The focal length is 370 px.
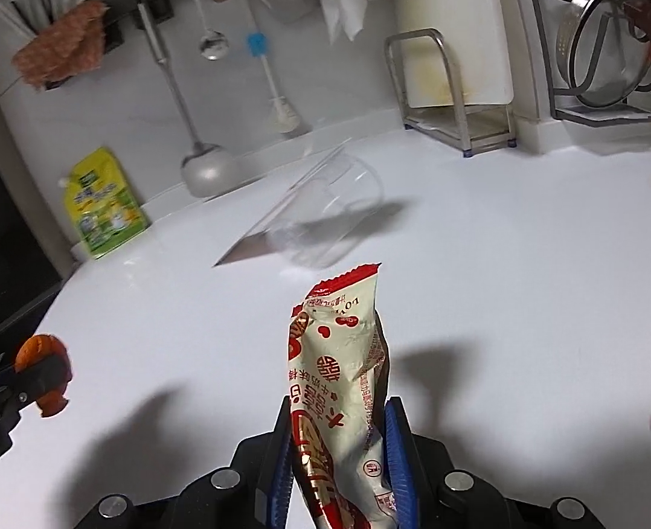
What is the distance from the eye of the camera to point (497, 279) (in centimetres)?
23.2

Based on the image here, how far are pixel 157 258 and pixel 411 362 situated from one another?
0.39 metres

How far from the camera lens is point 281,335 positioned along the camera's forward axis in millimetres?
252

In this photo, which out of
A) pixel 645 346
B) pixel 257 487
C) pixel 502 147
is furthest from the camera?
pixel 502 147

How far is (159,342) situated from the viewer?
297 millimetres

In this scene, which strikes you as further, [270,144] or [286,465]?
[270,144]

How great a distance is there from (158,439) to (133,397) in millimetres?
61

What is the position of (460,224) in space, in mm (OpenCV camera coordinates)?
(114, -36, 303)

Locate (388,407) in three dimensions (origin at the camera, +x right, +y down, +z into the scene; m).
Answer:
(0.020, 0.045, 0.110)

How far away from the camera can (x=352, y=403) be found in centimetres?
11.2

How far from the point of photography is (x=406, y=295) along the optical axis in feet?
0.81

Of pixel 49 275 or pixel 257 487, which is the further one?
pixel 49 275

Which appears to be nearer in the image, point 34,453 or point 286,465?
point 286,465

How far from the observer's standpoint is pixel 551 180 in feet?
1.08

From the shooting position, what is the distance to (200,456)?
184 millimetres

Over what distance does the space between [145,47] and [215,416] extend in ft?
1.92

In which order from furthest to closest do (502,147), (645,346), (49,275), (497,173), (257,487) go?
(49,275), (502,147), (497,173), (645,346), (257,487)

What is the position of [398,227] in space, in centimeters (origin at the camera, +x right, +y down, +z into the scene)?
(6.4, -3.3, 32.7)

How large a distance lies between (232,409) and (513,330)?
0.17 meters

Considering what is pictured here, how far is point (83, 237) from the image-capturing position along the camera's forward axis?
1.914 ft

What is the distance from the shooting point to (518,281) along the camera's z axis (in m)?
0.23

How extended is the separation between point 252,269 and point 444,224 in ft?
0.59

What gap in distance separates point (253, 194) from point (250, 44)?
0.825ft
